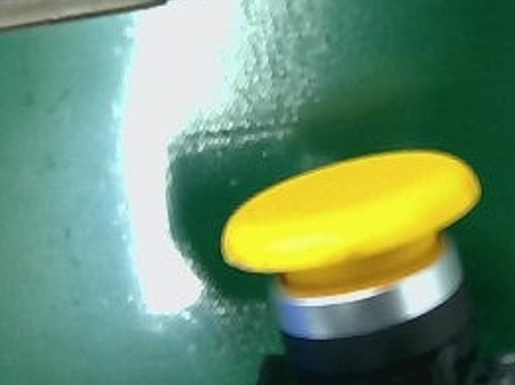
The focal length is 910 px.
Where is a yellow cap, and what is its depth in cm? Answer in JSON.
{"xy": [354, 216], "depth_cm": 14.1}
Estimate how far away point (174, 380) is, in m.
0.18
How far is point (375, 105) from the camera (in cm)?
17.6
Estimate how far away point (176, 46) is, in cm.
17.4
